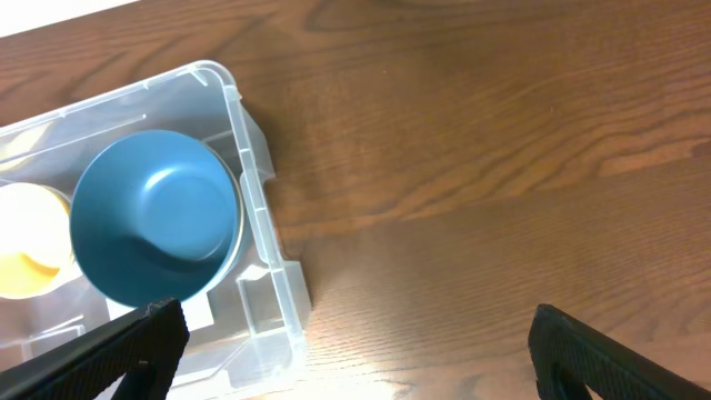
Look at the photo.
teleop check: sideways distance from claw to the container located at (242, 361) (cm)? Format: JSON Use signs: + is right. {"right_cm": -11}
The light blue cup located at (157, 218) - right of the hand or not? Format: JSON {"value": false}
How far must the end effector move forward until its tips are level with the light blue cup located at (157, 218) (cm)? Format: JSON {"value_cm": 27}
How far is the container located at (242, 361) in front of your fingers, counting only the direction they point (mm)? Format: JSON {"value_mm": 180}
